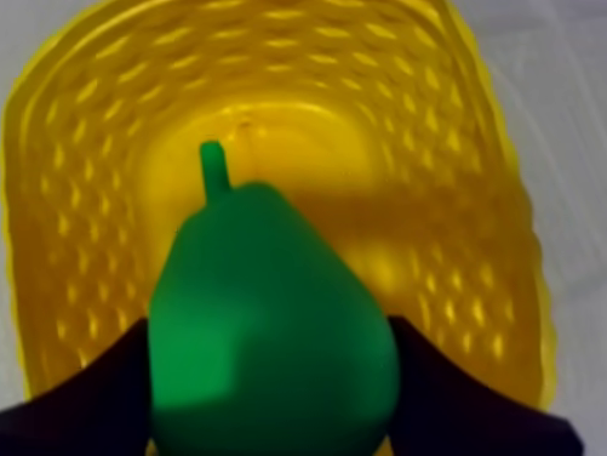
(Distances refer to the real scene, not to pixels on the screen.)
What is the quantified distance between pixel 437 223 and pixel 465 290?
35mm

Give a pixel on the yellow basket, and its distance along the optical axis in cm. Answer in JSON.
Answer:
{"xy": [74, 158], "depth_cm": 18.7}

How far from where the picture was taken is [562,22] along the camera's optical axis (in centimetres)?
28.3

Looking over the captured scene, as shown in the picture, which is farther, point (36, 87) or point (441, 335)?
point (441, 335)

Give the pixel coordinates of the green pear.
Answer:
[268,273]

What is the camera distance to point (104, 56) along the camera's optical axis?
17.4 cm

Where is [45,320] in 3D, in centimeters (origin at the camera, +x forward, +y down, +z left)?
(14.7, 3.3, 9.2)

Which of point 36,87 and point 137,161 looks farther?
point 137,161

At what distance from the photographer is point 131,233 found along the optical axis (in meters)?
0.227

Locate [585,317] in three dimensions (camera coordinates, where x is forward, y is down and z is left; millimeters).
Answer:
(246, 54, -172)

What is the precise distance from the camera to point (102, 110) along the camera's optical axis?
0.198m

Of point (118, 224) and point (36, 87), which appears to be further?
point (118, 224)

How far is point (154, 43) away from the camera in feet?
0.612

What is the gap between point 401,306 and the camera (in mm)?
239

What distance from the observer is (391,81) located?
220 mm

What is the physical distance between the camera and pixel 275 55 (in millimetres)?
225

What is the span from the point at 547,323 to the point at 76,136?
0.200 m

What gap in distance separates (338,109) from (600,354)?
21.9cm

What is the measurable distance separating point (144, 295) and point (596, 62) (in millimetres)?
336
